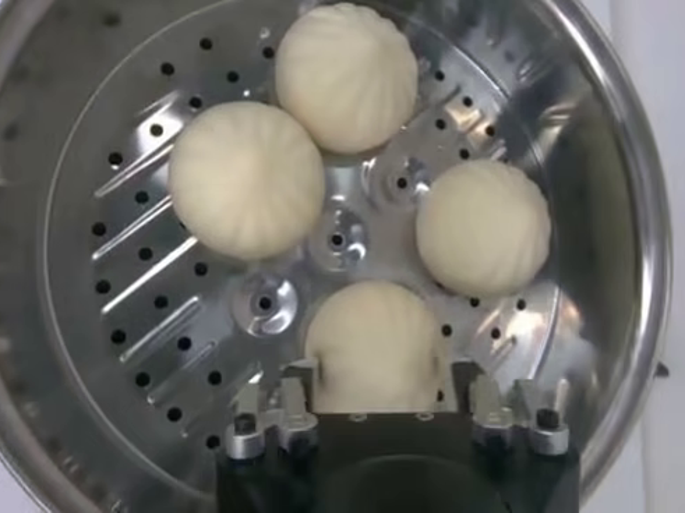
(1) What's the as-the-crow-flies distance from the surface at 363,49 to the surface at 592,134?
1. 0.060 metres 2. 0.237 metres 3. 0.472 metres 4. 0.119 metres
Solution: 4.
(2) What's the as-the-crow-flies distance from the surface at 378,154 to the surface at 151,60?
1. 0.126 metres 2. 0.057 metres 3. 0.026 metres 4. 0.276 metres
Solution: 1.
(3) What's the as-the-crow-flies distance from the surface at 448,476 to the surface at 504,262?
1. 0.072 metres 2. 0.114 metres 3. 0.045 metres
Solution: 2.
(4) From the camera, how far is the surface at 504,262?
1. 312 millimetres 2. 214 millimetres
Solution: 2.
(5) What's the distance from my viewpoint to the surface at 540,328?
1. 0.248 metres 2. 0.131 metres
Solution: 1.
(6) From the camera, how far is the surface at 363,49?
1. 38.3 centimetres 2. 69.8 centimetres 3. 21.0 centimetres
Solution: 3.
